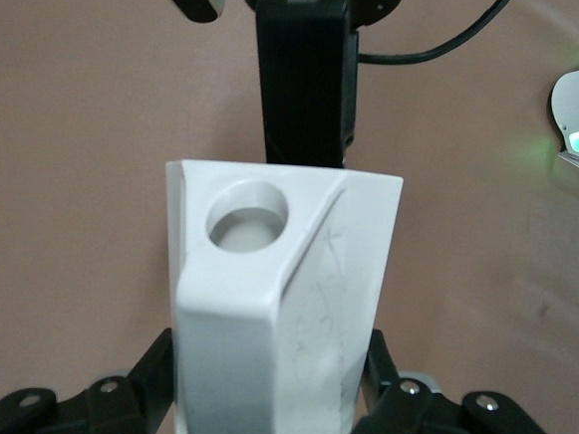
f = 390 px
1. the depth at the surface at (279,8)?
13.5 centimetres
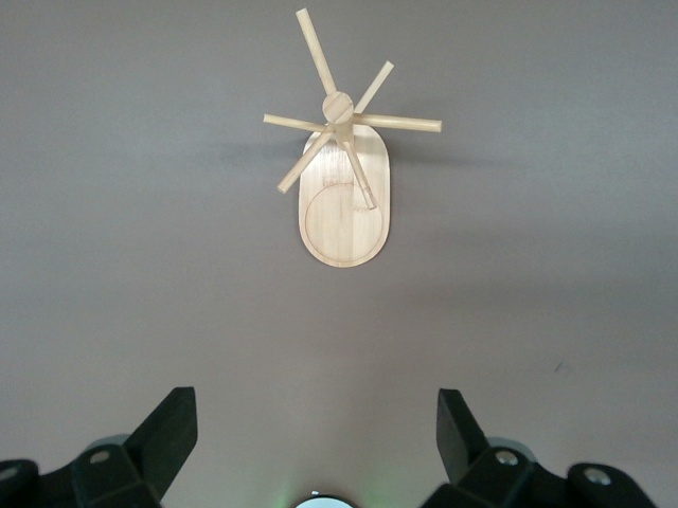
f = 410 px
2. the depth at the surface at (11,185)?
63.5 centimetres
